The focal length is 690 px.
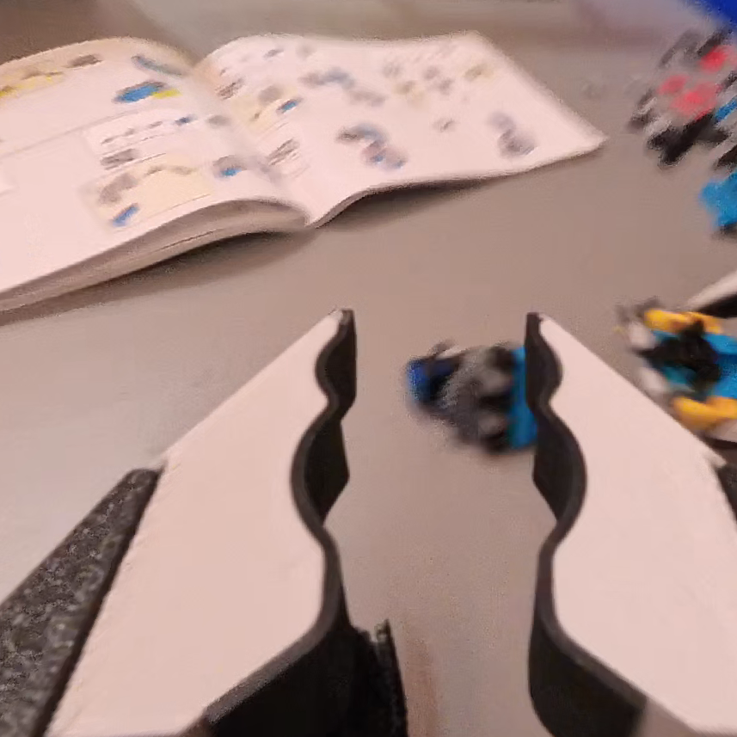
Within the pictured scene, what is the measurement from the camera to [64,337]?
0.253 m

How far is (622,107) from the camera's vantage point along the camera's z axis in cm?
41.1

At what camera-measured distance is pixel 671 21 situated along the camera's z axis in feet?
1.666

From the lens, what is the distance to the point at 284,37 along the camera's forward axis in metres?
0.380

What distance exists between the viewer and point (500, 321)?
28.4 centimetres

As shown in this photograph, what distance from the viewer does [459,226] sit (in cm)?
31.9

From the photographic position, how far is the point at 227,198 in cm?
27.4
